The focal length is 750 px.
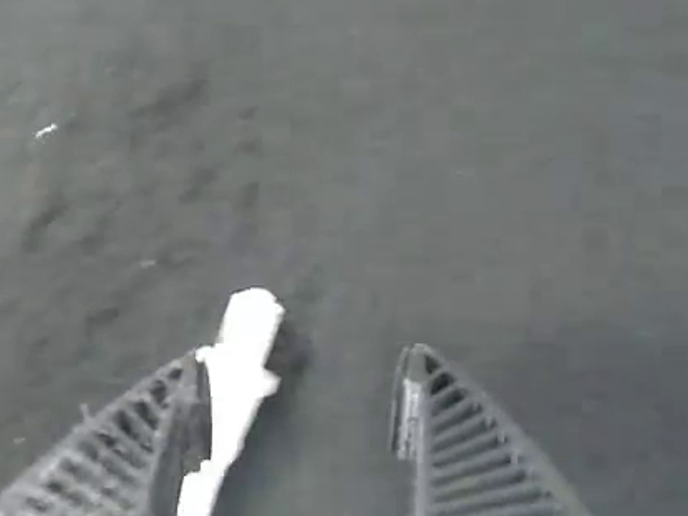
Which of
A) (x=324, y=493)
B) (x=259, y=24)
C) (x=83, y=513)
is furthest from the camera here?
(x=259, y=24)

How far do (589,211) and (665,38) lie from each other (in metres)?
0.044

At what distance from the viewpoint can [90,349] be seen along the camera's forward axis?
174 millimetres

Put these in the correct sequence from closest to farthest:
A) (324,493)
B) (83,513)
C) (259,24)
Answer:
(83,513)
(324,493)
(259,24)

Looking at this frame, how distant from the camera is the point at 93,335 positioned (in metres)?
0.174

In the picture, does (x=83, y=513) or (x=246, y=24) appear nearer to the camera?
(x=83, y=513)

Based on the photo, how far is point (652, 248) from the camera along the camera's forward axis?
167 millimetres

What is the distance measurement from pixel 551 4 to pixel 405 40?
1.36 inches

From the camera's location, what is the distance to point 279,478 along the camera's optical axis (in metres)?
0.162

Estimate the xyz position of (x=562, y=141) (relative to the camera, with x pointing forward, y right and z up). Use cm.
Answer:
(17.5, 4.9, 2.6)

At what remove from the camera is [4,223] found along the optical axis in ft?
0.604

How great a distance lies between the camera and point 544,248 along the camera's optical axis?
169 mm

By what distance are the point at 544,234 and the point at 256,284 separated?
6.5cm

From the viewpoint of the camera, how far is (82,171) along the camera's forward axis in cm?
18.6

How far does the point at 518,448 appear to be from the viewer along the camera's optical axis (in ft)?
0.341

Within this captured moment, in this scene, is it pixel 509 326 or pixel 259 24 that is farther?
pixel 259 24

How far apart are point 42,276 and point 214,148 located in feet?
0.173

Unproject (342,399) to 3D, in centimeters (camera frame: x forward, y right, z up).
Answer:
(16.5, 0.0, -3.1)

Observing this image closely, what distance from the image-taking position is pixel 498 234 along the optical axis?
0.171m

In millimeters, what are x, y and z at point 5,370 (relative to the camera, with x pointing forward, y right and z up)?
(174, -81, -27)

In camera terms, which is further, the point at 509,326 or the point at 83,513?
the point at 509,326

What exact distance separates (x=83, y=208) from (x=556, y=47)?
11.9cm

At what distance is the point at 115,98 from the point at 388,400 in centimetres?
10.2
